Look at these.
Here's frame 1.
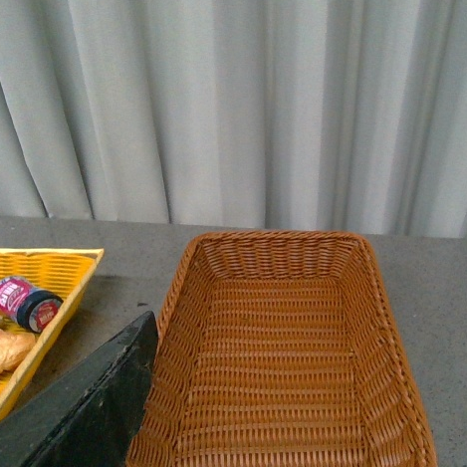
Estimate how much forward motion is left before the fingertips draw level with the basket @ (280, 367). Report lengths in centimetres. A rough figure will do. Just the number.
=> 21
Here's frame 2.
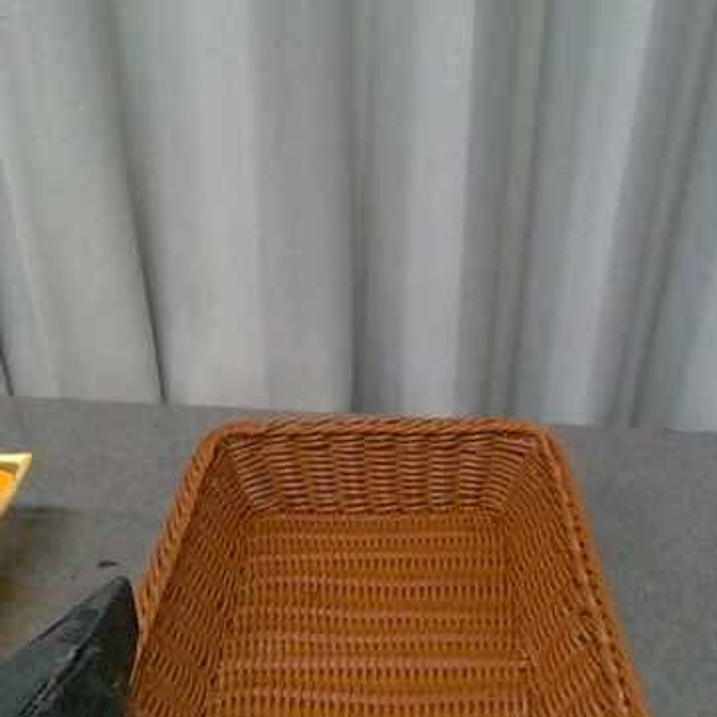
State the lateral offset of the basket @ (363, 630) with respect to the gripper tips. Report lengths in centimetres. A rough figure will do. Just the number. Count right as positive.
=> -2
